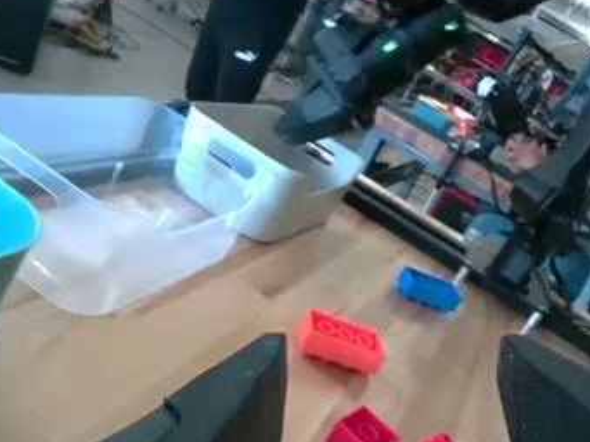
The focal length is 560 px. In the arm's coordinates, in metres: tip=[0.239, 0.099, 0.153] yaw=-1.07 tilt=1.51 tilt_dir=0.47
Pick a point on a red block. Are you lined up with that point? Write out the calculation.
Red block: at (360, 441)
Going straight down, the gripper lands: below the picture
Gap right in the picture ≈ 0.067 m
Gap up in the picture ≈ 0.165 m
Picture right, in the arm's axes = (cos(yaw), sin(yaw)) = (cos(-1.07), sin(-1.07)) = (0.480, -0.877)
Picture up, in the arm's axes = (-sin(yaw), cos(yaw)) = (0.877, 0.480)
Move = gap right · picture right + gap up · picture up = 0.067 · (0.480, -0.877) + 0.165 · (0.877, 0.480) = (0.177, 0.020) m
New position = tip + move = (0.239, 0.099) + (0.177, 0.020) = (0.416, 0.119) m
Distance to move = √(0.177² + 0.020²) = 0.178 m
Lined up (within 0.02 m)? 0.178 ≥ 0.02, so no
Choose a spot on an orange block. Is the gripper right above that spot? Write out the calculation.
Orange block: at (341, 340)
Going straight down, the gripper lands: below the picture
Gap right in the picture ≈ 0.052 m
Gap up in the picture ≈ 0.263 m
Picture right, in the arm's axes = (cos(yaw), sin(yaw)) = (cos(-1.07), sin(-1.07)) = (0.480, -0.877)
Picture up, in the arm's axes = (-sin(yaw), cos(yaw)) = (0.877, 0.480)
Move = gap right · picture right + gap up · picture up = 0.052 · (0.480, -0.877) + 0.263 · (0.877, 0.480) = (0.256, 0.081) m
New position = tip + move = (0.239, 0.099) + (0.256, 0.081) = (0.495, 0.180) m
Distance to move = √(0.256² + 0.081²) = 0.269 m
Lined up (within 0.02 m)? 0.269 ≥ 0.02, so no
